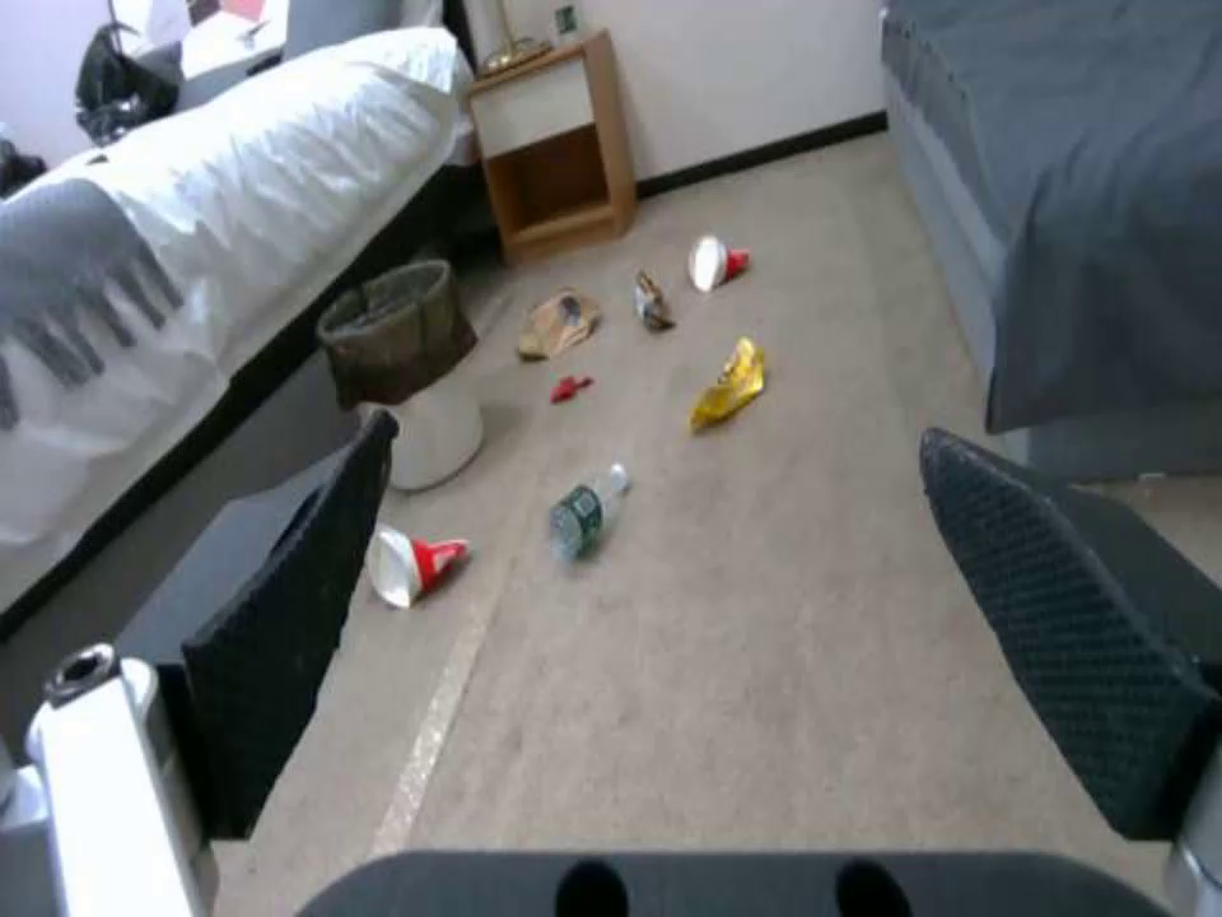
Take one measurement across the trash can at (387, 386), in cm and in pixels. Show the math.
Real size ≈ 22.0 cm
Edge pixels: (340, 404), (462, 359)
Size in the image = √((462 - 340)² + (404 - 359)²) = 130 px
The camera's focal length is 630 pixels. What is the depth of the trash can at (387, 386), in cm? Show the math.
Depth = focal length × real size / size in the image = 630 × 22.0 / 130 = 106.6 cm
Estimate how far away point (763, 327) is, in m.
1.242
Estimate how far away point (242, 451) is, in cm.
115.2
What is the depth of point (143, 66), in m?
1.862
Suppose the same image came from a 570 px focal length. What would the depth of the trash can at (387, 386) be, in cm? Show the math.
Depth = focal length × real size / size in the image = 570 × 22.0 / 130 = 96.5 cm
